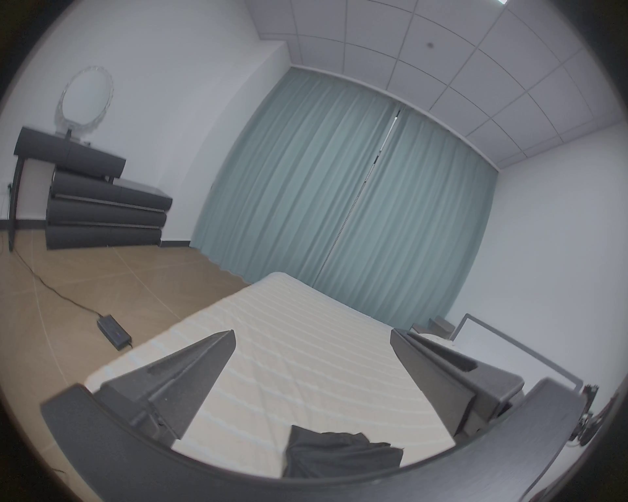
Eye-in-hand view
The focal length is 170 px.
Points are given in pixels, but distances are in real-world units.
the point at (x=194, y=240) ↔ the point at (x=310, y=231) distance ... 1.51 metres
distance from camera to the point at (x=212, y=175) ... 1.77 metres
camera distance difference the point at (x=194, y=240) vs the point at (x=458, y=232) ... 0.29 metres
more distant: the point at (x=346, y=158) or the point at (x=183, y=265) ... the point at (x=346, y=158)
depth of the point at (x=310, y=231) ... 1.78 metres
